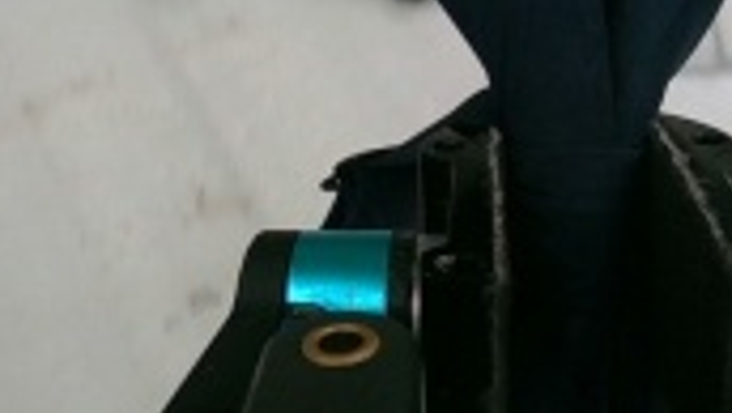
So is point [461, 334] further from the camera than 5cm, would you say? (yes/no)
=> yes
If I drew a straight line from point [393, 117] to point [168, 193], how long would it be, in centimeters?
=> I get 7.1cm.
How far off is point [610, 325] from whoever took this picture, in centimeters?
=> Point [610, 325] sits about 10.0cm away.
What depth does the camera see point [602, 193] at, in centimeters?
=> Depth: 9.7cm.
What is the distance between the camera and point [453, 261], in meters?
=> The depth is 0.080m.
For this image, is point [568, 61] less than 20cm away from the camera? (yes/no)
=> yes
